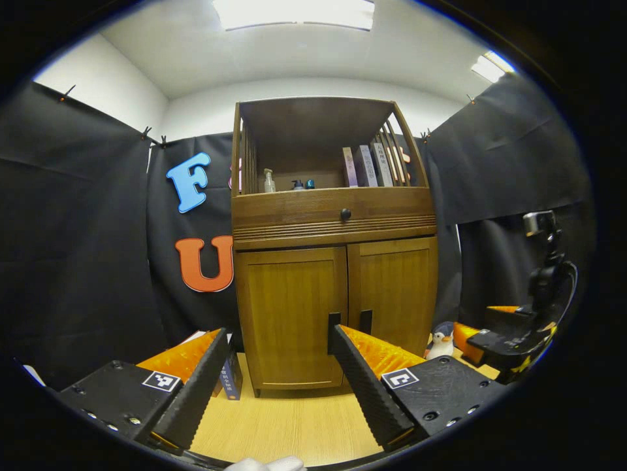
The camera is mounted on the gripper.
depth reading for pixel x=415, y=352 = 48.9 centimetres.
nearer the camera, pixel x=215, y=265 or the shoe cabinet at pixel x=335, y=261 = The shoe cabinet at pixel x=335, y=261.
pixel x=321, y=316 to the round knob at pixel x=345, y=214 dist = 28.2 centimetres.
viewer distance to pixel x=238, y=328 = 86.2 centimetres.
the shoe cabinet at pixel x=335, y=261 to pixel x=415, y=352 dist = 42.7 centimetres.
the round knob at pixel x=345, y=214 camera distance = 47.7 centimetres.
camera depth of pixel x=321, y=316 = 47.1 centimetres.
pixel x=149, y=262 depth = 78.3 centimetres.
